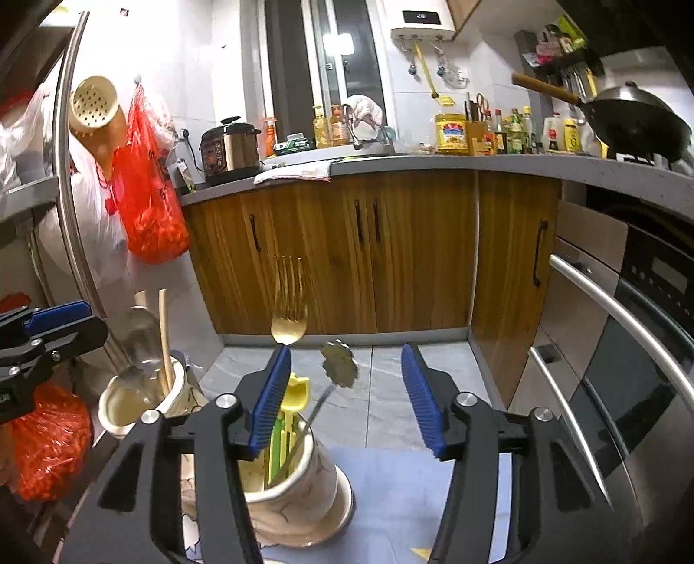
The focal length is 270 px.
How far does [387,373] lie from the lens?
1.031 metres

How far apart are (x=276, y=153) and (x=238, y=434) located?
5.221ft

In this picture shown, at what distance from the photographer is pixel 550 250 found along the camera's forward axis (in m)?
0.430

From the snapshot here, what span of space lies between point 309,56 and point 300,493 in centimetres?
189.4

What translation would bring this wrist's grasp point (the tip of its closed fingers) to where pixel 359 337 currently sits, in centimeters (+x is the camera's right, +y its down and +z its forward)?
(6.7, 19.4, 102.3)

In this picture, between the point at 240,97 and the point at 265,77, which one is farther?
the point at 265,77

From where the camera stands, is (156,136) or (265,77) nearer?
(156,136)

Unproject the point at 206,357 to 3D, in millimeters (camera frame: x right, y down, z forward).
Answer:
(-665, 352, 1141)

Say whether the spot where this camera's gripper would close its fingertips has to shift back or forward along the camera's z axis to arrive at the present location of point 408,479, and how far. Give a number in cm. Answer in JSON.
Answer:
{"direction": "forward", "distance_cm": 6.9}

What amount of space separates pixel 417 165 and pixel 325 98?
972 mm

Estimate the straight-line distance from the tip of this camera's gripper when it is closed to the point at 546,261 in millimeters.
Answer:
543

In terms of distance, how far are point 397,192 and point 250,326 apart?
87.4cm

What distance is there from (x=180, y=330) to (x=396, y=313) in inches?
36.37

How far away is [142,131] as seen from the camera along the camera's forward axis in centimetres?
62.2

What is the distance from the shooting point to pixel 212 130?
926mm

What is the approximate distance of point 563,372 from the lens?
1.235ft

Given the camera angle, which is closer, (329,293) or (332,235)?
(332,235)

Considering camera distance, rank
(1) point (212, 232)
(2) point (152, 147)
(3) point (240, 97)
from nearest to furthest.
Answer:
(2) point (152, 147) → (1) point (212, 232) → (3) point (240, 97)

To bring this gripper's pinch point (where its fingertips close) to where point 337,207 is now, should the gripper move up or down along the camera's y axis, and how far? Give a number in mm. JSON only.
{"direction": "up", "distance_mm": 309}

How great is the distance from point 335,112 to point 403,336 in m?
1.286

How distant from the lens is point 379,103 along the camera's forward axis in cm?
133.0

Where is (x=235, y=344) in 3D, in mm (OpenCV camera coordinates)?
(-557, 306, 1268)

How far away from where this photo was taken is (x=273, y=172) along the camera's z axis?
864 millimetres

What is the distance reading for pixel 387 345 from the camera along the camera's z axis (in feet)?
3.804

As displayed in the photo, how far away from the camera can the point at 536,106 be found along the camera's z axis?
803 mm

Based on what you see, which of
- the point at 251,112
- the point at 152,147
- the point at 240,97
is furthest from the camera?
the point at 251,112

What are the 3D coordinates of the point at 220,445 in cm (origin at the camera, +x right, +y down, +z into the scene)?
(-3.3, 4.2, 5.5)
